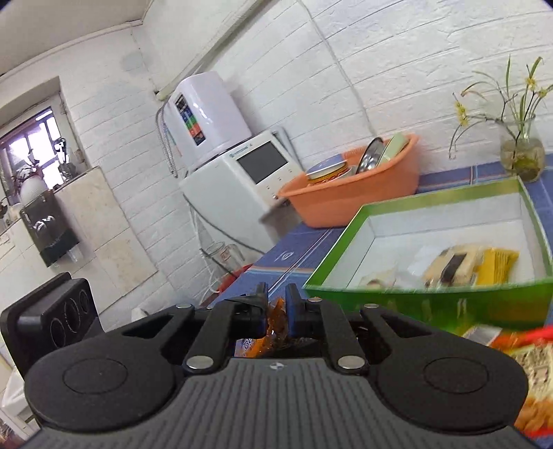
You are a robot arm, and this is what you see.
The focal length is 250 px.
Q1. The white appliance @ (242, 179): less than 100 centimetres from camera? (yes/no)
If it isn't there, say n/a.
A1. Yes

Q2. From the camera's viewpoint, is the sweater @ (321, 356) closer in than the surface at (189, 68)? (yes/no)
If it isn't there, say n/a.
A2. n/a

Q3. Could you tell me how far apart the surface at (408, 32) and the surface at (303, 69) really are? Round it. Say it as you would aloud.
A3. Thirty-three centimetres

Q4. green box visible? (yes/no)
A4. Yes

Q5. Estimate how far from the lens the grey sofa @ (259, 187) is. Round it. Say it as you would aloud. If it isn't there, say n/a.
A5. n/a

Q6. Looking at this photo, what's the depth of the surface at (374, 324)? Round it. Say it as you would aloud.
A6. Seven centimetres

